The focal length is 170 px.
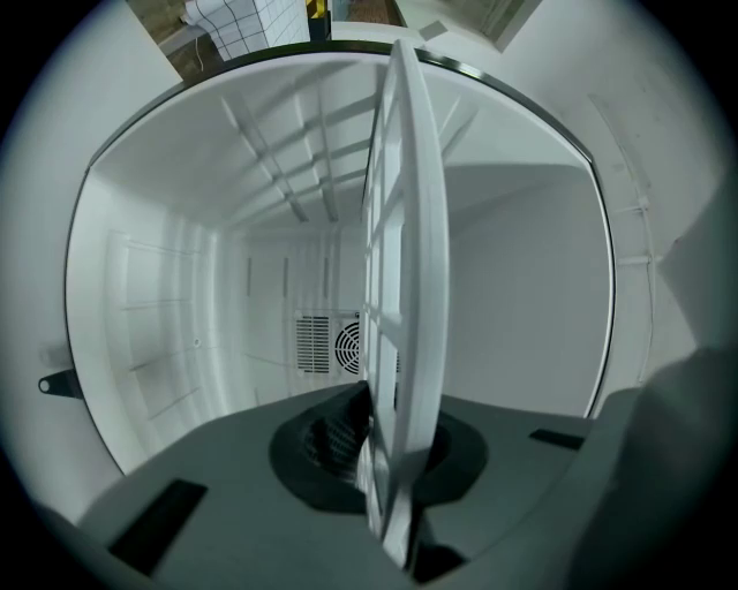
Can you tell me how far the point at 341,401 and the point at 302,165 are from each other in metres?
0.16

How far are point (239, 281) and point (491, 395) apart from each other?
0.37m

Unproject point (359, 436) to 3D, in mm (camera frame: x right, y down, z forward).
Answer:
(-7, 84, 88)

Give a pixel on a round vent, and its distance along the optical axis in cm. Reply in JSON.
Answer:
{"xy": [351, 348], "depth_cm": 24.0}

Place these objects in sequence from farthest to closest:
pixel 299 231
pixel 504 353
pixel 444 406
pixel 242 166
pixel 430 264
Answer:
1. pixel 299 231
2. pixel 504 353
3. pixel 242 166
4. pixel 444 406
5. pixel 430 264

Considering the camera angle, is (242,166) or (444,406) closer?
(444,406)

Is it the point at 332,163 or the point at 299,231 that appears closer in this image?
the point at 332,163

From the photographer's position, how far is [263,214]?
0.613ft

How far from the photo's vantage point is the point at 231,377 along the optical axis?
23.4 centimetres

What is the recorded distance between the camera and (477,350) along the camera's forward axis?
191 millimetres

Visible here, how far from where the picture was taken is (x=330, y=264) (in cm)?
24.2

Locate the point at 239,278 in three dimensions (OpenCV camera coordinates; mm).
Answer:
(-203, -28, 233)

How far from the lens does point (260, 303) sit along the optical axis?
9.36 inches

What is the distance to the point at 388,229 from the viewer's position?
7.9 cm

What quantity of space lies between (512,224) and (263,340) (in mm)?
349

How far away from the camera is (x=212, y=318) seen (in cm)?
22.4

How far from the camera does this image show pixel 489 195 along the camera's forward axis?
0.13m

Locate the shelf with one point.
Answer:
(404, 231)

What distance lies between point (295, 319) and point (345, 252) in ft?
0.40
